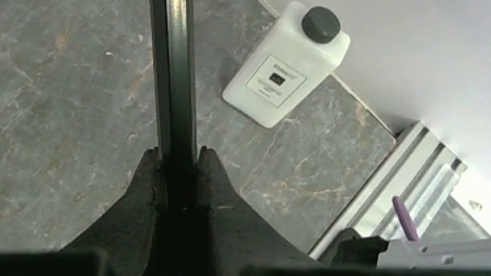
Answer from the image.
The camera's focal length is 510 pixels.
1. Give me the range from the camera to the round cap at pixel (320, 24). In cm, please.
48.5
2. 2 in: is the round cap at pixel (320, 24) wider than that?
No.
